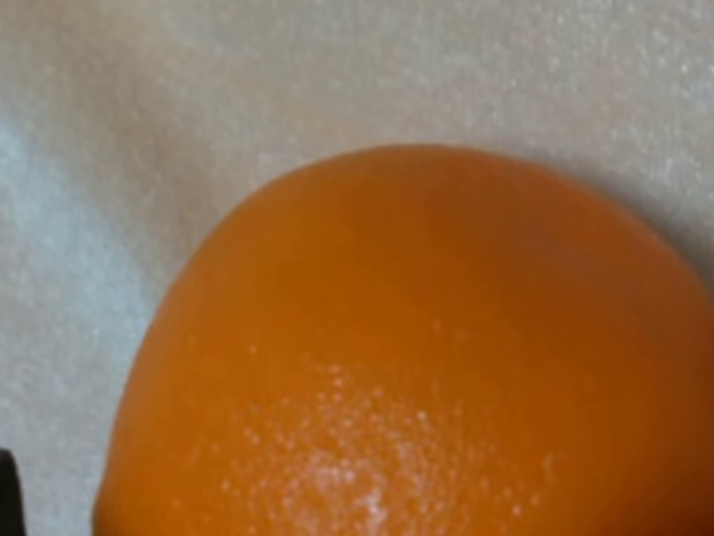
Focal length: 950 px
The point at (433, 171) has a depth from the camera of 11 cm.
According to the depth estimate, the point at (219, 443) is 9 cm from the camera.
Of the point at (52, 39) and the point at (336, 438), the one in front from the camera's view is the point at (336, 438).
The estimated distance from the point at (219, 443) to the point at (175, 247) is 6 cm.
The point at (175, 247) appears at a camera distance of 15 cm.
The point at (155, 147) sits 14 cm from the camera.
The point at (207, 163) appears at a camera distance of 15 cm.
